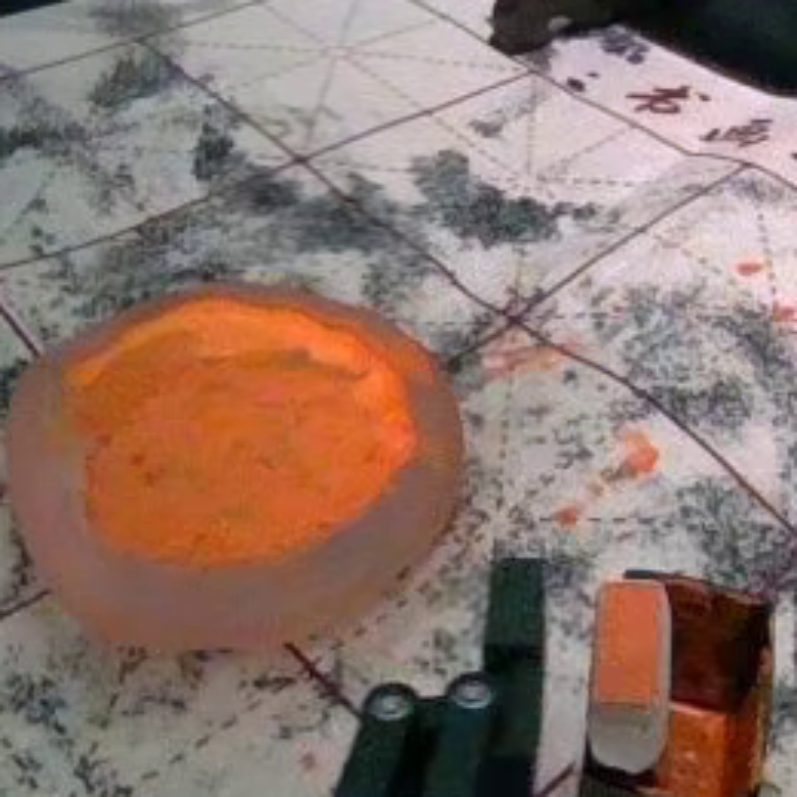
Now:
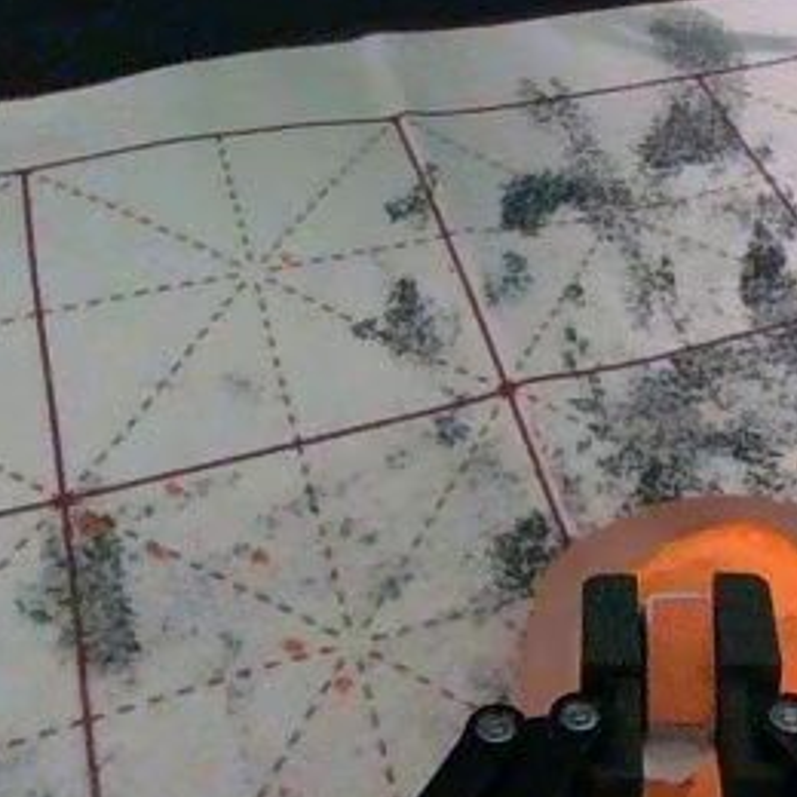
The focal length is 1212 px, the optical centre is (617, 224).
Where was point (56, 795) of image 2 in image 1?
out of view
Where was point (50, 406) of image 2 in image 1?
out of view
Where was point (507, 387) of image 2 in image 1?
out of view
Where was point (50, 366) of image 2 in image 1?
out of view
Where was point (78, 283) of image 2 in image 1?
out of view
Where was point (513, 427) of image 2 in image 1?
out of view
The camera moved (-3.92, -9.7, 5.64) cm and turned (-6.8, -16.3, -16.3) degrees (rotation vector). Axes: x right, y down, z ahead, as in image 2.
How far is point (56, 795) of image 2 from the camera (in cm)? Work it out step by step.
In image 1: out of view, so can't triangulate
Depth ≈ 21.2 cm
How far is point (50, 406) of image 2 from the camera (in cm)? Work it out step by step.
In image 1: out of view, so can't triangulate
Depth ≈ 26.7 cm
